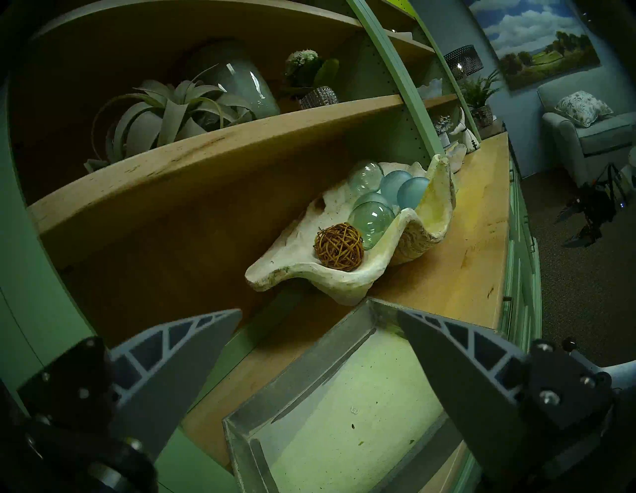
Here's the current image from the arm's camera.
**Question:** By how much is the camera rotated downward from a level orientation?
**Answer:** 13°

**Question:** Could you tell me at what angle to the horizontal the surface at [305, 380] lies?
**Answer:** 84°

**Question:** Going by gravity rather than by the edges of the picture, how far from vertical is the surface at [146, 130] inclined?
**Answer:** 11°

